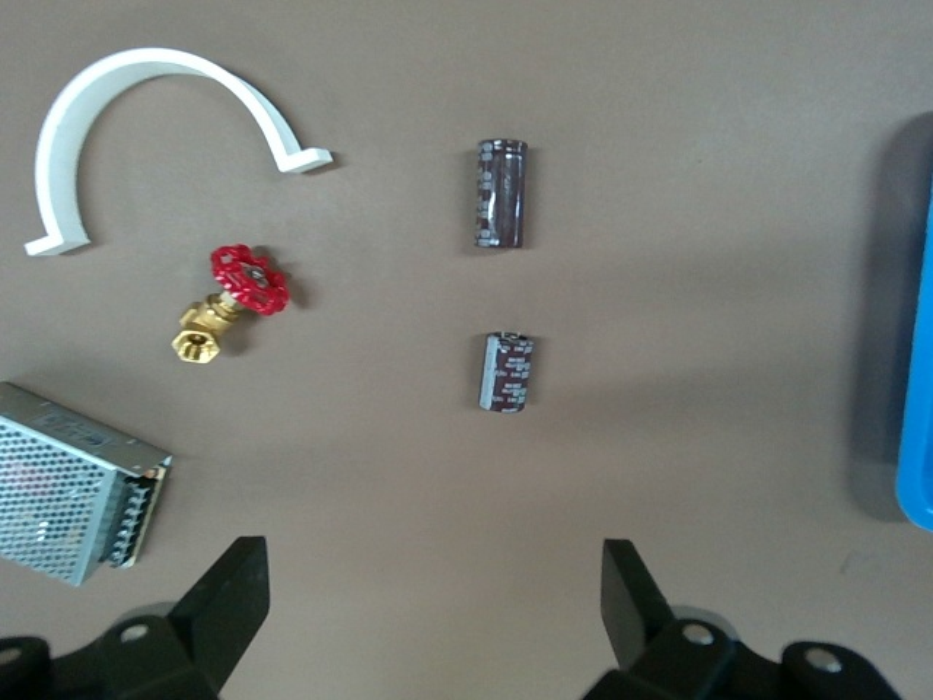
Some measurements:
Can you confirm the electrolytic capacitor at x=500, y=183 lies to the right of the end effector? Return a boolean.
True

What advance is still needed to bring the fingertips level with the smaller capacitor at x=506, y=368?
~18.8 cm.

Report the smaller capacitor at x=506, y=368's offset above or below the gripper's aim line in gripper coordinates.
Up 3.9 cm.

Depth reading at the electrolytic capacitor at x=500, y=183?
~32.5 cm.

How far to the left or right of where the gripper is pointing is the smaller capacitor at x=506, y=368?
Right 3.2 cm.

